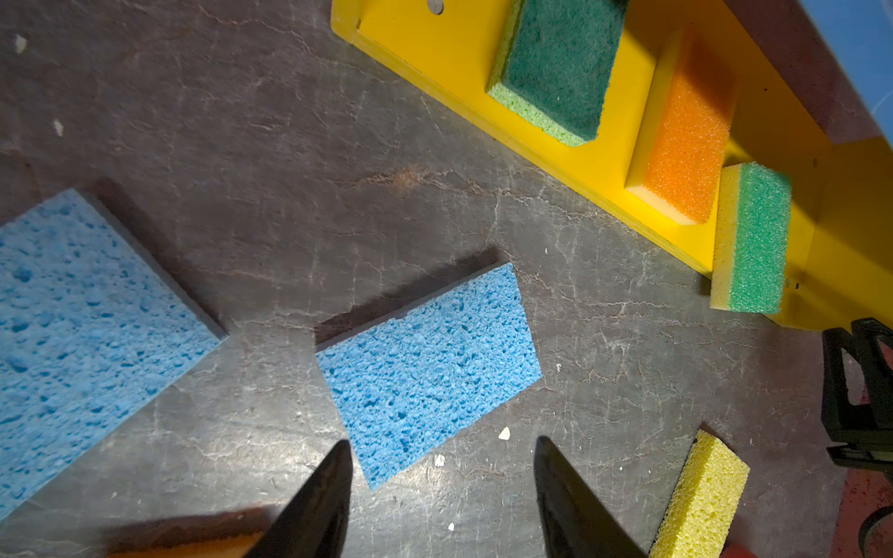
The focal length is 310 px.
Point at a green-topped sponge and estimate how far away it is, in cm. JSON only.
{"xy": [755, 190], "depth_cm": 26.3}
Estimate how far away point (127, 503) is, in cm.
13.8
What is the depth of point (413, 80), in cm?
17.5
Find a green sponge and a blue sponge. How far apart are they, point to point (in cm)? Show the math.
Green sponge: pixel (553, 64), depth ≈ 17.7 cm
Blue sponge: pixel (429, 367), depth ≈ 17.4 cm
Gap across the image ≈ 17.3 cm
Depth gap = 17.7 - 17.4 = 0.3 cm
Distance = sqrt(gap across the image^2 + depth gap^2) = sqrt(17.3^2 + 0.3^2) = 17.3 cm
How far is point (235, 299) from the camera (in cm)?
15.0
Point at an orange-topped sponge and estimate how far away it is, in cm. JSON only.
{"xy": [689, 107], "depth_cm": 22.3}
